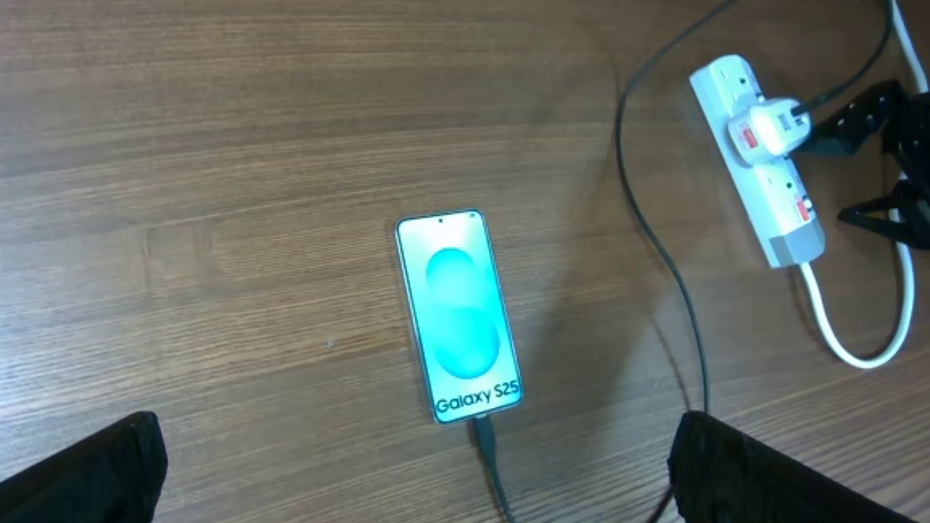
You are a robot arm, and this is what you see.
How much length does the phone have (centimetres)? Number only.
14.5
need width of the white plug seen at (767, 129)
Measure in centimetres. Number only.
6.1
Can I get the width of the phone (centimetres)? Number only.
7.0
Report the depth value at the white plug seen at (767, 129). Measure in centimetres. Number only.
44.9
Guess how far the socket is from the lens. Measure in centimetres. Number only.
48.0
Range to the phone (centimetres)? Number only.
37.8
